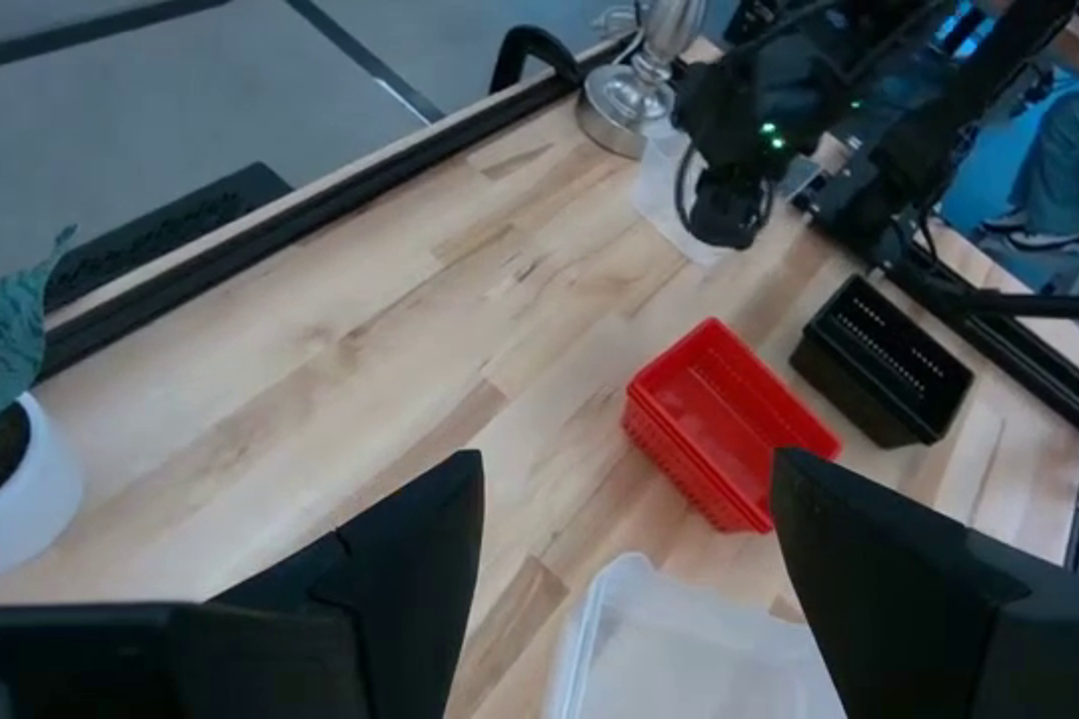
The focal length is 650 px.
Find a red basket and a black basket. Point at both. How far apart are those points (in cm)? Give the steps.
Red basket: at (714, 412), depth: about 58.4 cm
Black basket: at (870, 358), depth: about 63.4 cm
Difference in the image plane: about 17.2 cm
Depth difference = 63.4 - 58.4 = 5.0 cm
Straight-line distance = sqrt(difference in the image plane^2 + depth difference^2) = sqrt(17.2^2 + 5.0^2) = 17.9 cm
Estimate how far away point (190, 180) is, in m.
1.617
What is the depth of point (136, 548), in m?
0.393
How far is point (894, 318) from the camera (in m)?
0.662
